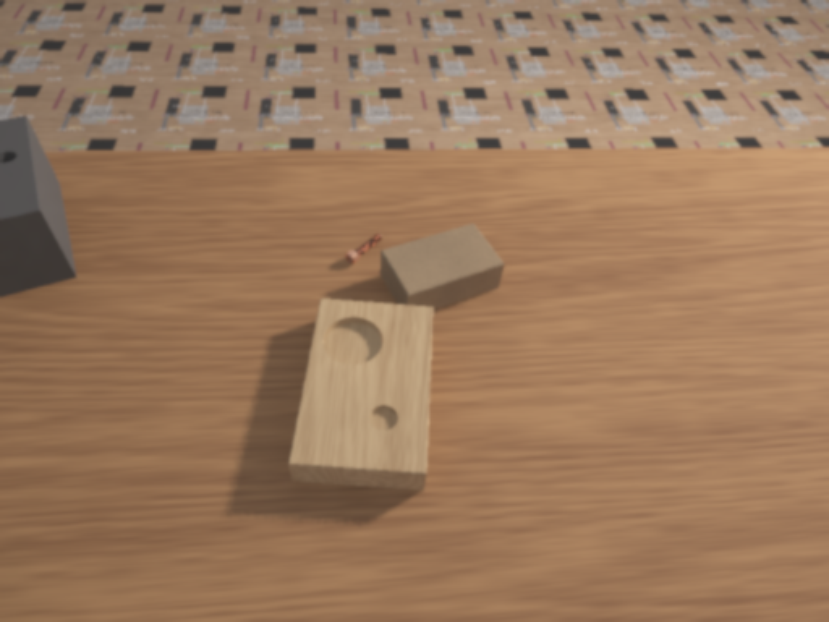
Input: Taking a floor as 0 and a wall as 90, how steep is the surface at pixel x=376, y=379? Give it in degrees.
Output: 0°.
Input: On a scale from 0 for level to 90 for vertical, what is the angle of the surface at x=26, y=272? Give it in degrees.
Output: 90°.
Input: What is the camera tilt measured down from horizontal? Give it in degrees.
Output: 51°.
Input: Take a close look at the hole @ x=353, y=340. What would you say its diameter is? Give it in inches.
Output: 1.2 in.
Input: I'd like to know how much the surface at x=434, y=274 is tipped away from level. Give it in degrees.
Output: 1°.
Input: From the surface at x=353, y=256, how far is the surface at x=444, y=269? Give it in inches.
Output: 2.3 in.
